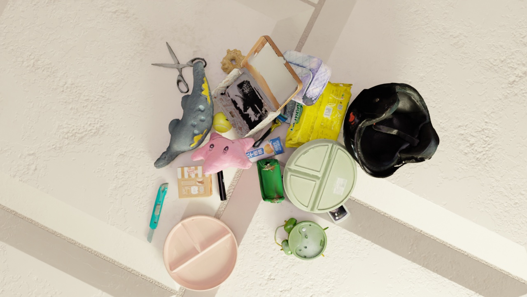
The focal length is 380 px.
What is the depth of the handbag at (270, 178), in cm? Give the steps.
Edge pixels: (267, 159), (274, 203)
Real span parallel to the image plane ≈ 13.2 cm
Span in the image = sqrt((274 - 267)^2 + (203 - 159)^2) = 45 px
Distance = focal length * real span / span in the image = 380 * 13.2 / 45 = 111.5 cm
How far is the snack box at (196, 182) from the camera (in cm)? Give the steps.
Edge pixels: (177, 182), (211, 182)
Real span parallel to the image plane ≈ 10.4 cm
Span in the image = 211 - 177 = 34 px
Distance = focal length * real span / span in the image = 380 * 10.4 / 34 = 116.2 cm
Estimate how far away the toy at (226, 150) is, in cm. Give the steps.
Edge pixels: (191, 158), (249, 159)
Real span parallel to the image plane ≈ 16.8 cm
Span in the image = sqrt((249 - 191)^2 + (159 - 158)^2) = 58 px
Distance = focal length * real span / span in the image = 380 * 16.8 / 58 = 110.1 cm
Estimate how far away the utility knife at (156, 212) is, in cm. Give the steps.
Edge pixels: (164, 183), (148, 242)
Real span parallel to the image plane ≈ 19.0 cm
Span in the image = sqrt((164 - 148)^2 + (242 - 183)^2) = 61 px
Distance = focal length * real span / span in the image = 380 * 19.0 / 61 = 118.4 cm
